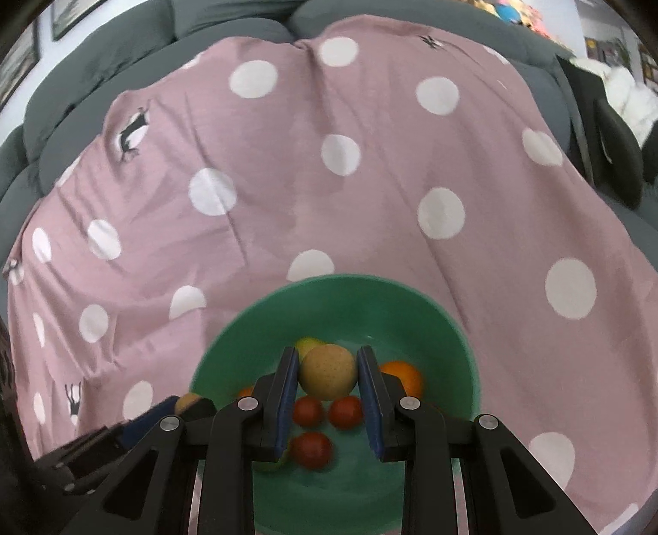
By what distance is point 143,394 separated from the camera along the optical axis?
0.269 meters

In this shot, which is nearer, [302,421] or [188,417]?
[188,417]

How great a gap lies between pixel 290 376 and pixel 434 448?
0.062 meters

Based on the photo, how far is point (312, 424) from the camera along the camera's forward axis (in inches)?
7.44

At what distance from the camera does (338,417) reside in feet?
0.611

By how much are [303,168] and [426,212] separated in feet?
0.602

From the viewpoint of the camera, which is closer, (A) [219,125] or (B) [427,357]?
(B) [427,357]

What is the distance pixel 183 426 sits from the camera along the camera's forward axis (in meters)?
0.064

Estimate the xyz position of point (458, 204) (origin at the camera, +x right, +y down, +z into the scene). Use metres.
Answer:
(0.164, -0.083, 0.302)

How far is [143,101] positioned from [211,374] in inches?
16.73

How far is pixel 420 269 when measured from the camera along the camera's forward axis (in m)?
0.319

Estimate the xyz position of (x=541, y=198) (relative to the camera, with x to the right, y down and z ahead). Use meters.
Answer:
(0.257, -0.089, 0.238)

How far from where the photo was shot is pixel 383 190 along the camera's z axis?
363 mm

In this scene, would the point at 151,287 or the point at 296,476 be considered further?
the point at 151,287

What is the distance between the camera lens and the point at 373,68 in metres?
0.321

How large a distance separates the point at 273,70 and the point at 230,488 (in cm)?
42.2

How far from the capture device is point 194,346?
28.4cm
